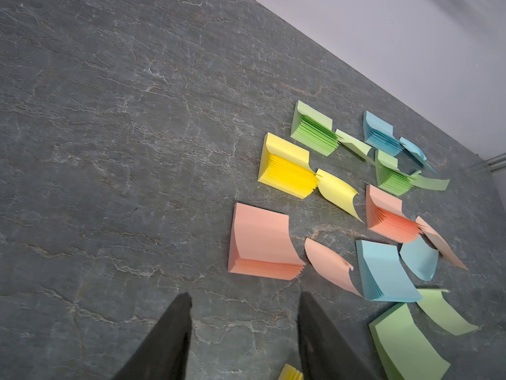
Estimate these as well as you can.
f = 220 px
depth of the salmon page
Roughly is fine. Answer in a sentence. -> That's 30 cm.
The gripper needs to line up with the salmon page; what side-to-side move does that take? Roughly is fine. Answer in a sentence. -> My estimate is 12 cm right.
